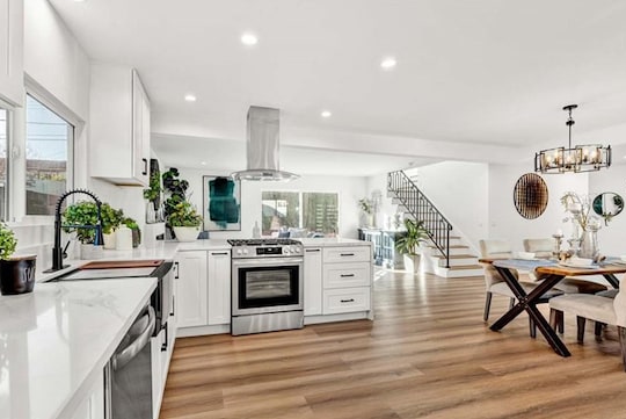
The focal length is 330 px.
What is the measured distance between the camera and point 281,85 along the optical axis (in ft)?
11.0

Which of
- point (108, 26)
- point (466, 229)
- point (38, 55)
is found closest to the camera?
point (38, 55)

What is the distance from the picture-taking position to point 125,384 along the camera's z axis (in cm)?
119

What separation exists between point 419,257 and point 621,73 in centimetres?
475

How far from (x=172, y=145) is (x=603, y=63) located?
5.56m

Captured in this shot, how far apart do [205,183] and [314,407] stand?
7.28 m

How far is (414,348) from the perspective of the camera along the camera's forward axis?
299 centimetres

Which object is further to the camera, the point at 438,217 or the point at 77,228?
the point at 438,217

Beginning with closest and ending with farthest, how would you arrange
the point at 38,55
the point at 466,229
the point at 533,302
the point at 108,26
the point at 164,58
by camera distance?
the point at 38,55
the point at 108,26
the point at 164,58
the point at 533,302
the point at 466,229

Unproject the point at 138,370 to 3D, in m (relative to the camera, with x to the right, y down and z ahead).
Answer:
(-0.72, 0.66, 1.31)

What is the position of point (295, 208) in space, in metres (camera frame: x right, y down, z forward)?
(-0.57, -0.04, 9.90)

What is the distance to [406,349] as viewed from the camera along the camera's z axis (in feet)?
9.71

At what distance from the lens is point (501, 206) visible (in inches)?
263

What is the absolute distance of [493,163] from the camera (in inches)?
255

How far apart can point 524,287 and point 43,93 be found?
15.2ft

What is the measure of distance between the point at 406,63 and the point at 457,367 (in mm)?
2540

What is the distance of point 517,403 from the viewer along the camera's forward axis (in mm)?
2142

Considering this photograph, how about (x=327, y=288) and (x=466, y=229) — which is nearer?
(x=327, y=288)

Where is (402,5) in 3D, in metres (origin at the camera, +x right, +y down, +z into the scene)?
(0.56, -1.28, 2.09)

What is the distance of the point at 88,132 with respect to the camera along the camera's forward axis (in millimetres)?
2552

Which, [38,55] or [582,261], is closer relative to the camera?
[38,55]

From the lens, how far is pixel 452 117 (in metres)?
4.50

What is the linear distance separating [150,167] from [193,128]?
1019 millimetres
